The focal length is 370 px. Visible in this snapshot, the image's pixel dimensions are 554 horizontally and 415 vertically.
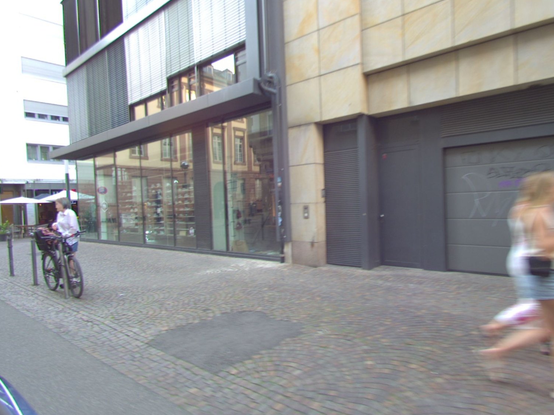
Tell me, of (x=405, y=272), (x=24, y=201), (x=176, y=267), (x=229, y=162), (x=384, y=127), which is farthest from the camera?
(x=24, y=201)

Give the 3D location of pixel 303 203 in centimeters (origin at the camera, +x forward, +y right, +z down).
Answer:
(827, 59, -9)

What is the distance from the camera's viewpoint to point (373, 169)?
24.8ft

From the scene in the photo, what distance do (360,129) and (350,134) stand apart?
377 mm

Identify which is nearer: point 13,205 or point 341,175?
point 341,175

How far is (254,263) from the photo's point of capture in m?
9.05

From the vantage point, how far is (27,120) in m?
26.4

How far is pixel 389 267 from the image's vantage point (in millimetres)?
7408

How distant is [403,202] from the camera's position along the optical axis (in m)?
7.30

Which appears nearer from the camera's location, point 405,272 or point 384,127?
point 405,272

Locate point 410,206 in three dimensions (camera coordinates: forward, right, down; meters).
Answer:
(7.18, 2.67, -0.01)

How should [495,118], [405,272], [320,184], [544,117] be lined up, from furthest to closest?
[320,184]
[405,272]
[495,118]
[544,117]

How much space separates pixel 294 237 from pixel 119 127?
9436 mm

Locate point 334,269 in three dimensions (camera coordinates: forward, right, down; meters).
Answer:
(7.71, 1.23, 1.27)

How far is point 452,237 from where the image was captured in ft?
21.9

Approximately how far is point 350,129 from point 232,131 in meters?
3.98

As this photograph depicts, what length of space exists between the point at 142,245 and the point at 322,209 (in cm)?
807

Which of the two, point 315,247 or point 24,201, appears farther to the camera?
point 24,201

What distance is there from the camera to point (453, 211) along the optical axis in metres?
6.74

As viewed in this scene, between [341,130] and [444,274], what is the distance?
3.54 m

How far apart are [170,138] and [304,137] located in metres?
5.63

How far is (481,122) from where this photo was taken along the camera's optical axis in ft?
20.3

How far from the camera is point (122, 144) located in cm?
1420
